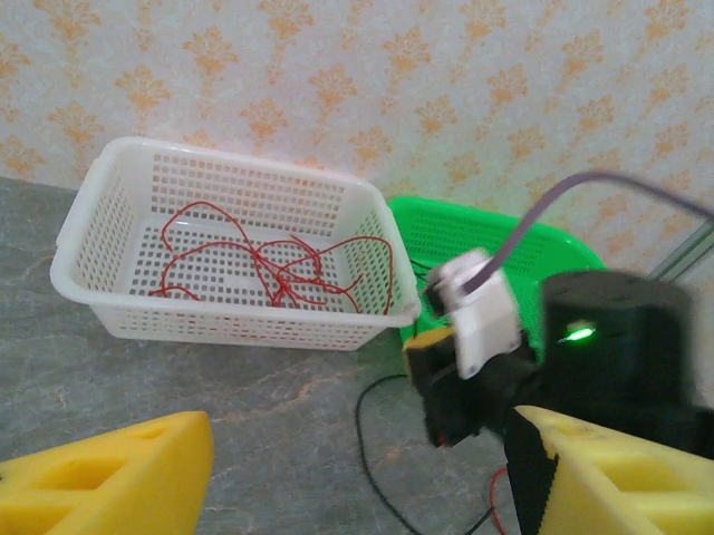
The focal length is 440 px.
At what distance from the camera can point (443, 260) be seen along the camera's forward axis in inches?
28.03

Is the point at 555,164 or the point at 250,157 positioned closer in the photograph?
the point at 250,157

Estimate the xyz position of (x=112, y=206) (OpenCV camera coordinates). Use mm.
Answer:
(-266, -69, 485)

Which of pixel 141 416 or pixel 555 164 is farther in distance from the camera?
pixel 555 164

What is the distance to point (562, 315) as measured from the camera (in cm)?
21.9

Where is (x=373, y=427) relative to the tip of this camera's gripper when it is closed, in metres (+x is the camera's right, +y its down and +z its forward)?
(0.022, 0.135, 0.375)

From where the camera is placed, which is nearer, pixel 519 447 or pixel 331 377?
pixel 519 447

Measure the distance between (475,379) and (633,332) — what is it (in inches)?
4.56

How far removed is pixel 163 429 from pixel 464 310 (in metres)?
0.24

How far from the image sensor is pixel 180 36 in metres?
0.47

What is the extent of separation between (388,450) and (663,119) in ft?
1.93

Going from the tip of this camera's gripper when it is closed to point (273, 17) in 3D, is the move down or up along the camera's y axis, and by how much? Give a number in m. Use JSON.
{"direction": "up", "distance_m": 0.308}

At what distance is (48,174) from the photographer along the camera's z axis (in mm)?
565

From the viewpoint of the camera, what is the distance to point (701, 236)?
0.76m

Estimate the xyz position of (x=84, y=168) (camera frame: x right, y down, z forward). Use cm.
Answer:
(-34.7, -13.0, 56.5)

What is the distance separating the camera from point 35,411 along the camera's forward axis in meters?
0.38

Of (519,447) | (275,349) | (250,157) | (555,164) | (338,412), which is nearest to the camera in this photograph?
(519,447)

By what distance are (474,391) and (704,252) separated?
719mm

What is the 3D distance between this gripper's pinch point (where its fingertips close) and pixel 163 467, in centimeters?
3.9

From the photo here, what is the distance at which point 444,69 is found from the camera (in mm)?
533

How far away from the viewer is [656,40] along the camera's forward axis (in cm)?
53.5

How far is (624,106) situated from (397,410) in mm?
508

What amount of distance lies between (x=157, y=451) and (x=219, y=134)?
0.54 m

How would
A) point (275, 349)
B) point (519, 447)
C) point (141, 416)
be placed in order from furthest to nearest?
1. point (275, 349)
2. point (141, 416)
3. point (519, 447)

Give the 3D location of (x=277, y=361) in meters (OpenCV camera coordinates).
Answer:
(-0.083, 0.104, 0.489)

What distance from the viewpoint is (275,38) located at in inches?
19.19

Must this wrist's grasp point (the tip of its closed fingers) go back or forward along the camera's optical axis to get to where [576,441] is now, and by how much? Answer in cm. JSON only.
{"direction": "back", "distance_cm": 2.1}
